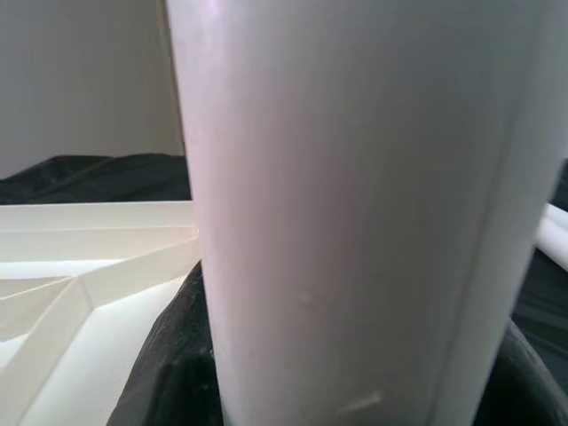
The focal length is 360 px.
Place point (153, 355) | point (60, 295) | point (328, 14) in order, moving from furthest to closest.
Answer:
point (60, 295), point (153, 355), point (328, 14)

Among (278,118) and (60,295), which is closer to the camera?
(278,118)

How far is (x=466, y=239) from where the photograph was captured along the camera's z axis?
0.049 m

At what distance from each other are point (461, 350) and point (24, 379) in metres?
0.249

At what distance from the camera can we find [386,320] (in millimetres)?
51

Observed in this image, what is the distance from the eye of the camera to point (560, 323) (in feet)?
0.899

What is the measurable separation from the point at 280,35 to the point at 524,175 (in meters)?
0.037

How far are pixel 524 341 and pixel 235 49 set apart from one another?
0.232 ft

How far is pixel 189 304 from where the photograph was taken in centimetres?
6.7

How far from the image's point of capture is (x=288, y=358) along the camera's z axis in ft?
0.180

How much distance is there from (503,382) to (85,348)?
24.8cm

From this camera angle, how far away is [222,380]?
0.061m

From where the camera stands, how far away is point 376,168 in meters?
0.044

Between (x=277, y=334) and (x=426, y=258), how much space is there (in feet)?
0.080

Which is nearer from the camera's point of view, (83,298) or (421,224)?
(421,224)

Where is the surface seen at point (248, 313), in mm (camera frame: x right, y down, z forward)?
(-6, 16, 55)

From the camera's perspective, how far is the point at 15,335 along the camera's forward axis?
242 millimetres

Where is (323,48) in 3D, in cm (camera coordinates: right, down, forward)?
(0.4, -1.8, 4.0)

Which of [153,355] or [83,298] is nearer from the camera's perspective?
[153,355]

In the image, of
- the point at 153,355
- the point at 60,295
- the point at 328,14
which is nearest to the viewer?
the point at 328,14

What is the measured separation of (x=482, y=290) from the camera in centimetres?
5.4

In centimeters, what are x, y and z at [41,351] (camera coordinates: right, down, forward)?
(-15.2, 8.9, 22.2)
